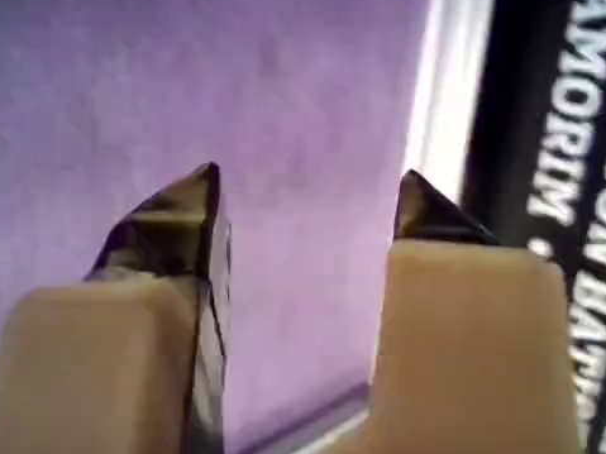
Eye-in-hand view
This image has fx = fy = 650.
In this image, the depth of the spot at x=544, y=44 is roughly 418 millimeters.
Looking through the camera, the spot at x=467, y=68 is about 407 millimeters away.
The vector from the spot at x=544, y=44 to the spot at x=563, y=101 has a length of 39 millimeters.
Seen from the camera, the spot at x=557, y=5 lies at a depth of 408 millimeters.
